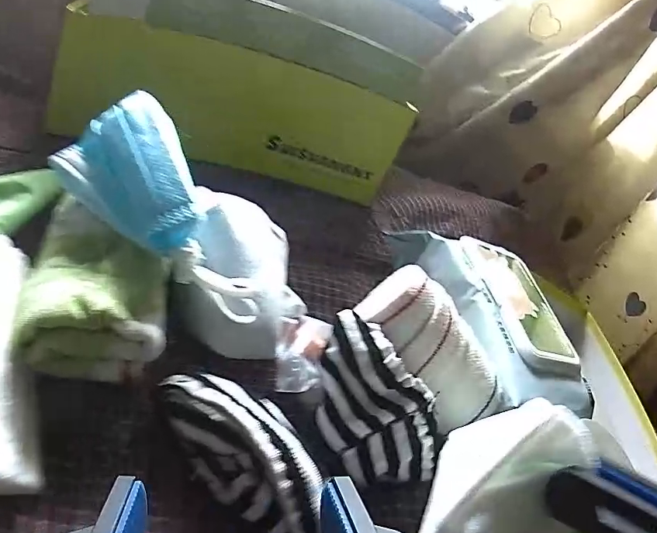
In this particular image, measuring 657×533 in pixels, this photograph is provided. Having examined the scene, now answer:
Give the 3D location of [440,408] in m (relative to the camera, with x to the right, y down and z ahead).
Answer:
(0.051, 0.059, 0.199)

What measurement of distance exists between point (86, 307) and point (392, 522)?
0.150m

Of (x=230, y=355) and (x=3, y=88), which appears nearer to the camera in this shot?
(x=230, y=355)

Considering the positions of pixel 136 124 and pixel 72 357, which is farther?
pixel 136 124

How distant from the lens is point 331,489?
108 mm

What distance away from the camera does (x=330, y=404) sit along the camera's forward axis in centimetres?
17.7

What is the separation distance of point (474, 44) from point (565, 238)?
0.362 metres

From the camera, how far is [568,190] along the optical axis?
2.334 feet

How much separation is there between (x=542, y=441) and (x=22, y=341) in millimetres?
177

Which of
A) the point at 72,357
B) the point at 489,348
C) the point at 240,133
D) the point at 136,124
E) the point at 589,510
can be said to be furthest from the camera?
the point at 240,133

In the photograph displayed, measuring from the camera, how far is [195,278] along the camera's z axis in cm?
17.6

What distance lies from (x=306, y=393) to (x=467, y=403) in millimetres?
73

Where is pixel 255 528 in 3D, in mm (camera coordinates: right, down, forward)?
(-23, 92, 148)

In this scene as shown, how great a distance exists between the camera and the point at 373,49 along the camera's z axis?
0.335 metres

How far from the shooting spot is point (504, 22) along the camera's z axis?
21.39 inches

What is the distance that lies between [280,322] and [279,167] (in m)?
0.203

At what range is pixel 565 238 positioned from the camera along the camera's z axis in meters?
0.747

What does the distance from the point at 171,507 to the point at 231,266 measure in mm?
98

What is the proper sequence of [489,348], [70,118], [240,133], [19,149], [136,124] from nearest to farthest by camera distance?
[136,124] → [489,348] → [19,149] → [70,118] → [240,133]

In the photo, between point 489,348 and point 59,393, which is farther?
point 489,348

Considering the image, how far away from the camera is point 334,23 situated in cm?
52.5

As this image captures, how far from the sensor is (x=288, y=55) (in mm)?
319

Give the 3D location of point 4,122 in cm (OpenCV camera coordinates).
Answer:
(-22.2, -11.9, 27.8)
